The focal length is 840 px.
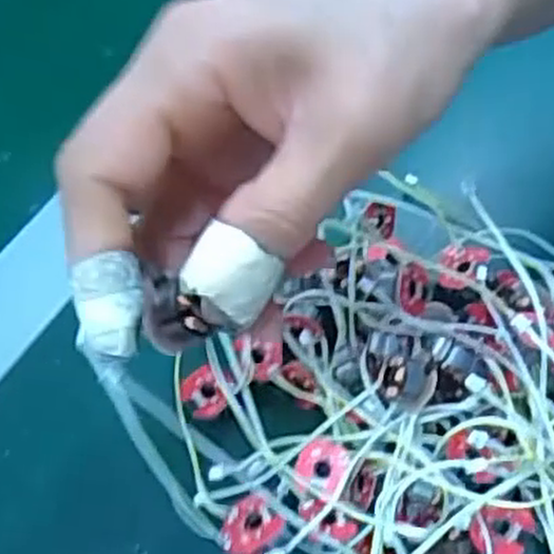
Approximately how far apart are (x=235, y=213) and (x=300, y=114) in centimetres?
2.6

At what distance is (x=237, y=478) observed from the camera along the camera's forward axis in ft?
0.98

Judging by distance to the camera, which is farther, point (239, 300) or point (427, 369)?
point (427, 369)

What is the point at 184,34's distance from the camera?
0.19 meters

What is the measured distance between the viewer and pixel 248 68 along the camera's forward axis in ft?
0.61

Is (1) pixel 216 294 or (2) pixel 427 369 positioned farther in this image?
(2) pixel 427 369

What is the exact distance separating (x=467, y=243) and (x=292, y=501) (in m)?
0.12

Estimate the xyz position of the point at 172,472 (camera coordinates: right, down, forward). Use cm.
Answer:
(-3.6, 6.9, 29.4)

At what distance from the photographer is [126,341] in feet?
0.60

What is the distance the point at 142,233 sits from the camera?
0.22 m

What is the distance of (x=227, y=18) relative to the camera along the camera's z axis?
18.9cm

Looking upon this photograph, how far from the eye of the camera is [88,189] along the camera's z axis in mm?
184

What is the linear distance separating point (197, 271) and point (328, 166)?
3.7 centimetres

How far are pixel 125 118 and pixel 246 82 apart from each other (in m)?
0.03

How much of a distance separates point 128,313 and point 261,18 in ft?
0.23

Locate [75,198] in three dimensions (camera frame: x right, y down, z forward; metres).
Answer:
(-0.043, -0.016, 0.184)

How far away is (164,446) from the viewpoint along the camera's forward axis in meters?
0.29

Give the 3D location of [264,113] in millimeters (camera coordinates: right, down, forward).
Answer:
(-3, -37, 195)

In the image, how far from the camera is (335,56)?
190mm

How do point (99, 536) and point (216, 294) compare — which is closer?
point (216, 294)
